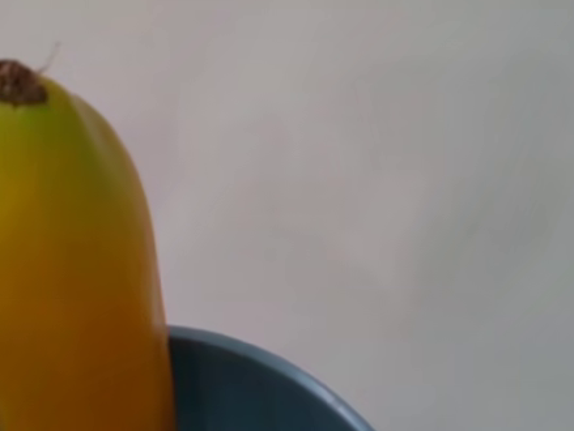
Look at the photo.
the surface at [459, 423] camera range (centimetres): 28.2
the surface at [534, 399] camera range (centimetres): 28.0
the surface at [322, 355] camera range (centimetres): 31.0
